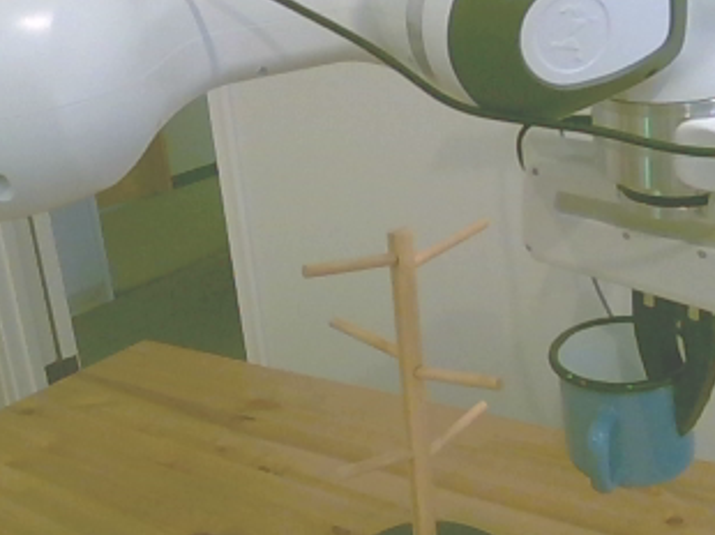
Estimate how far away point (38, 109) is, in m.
0.34
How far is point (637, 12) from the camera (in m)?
0.38
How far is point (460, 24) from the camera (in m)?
0.39
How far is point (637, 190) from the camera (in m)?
0.47
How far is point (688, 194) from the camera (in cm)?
45.8
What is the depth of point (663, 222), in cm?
48.9
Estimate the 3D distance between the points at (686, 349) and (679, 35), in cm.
20.2
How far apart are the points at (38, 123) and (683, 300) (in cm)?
36.4
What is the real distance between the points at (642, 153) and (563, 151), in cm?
7.7
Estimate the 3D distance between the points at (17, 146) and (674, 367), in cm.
39.4
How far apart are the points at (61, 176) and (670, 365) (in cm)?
37.2
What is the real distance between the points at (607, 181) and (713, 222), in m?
0.06
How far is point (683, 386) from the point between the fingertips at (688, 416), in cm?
3.2
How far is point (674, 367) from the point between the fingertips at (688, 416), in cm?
4.2
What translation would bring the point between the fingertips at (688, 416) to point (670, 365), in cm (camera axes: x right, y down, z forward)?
-1.9, -3.3, -1.8
